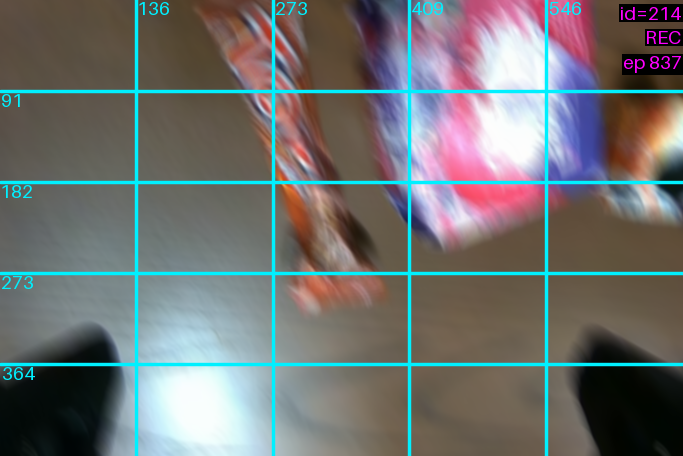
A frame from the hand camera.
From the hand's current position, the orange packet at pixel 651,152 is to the right.
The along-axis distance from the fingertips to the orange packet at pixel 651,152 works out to 220mm.
